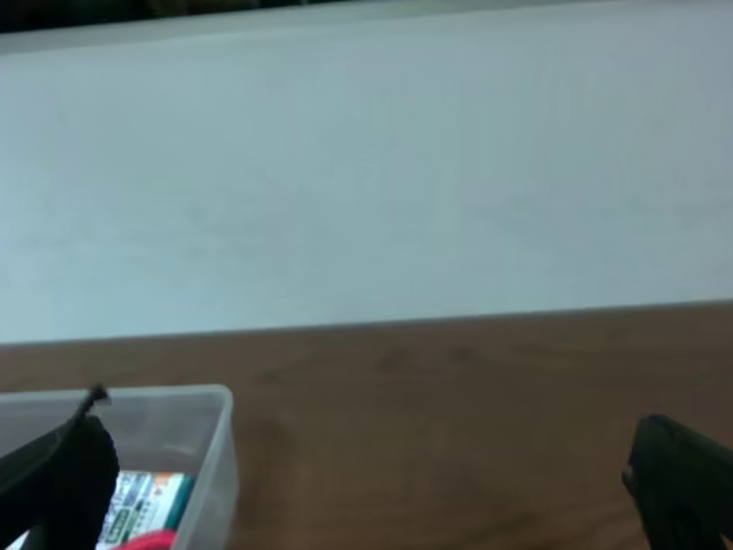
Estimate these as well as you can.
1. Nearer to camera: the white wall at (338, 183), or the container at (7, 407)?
the container
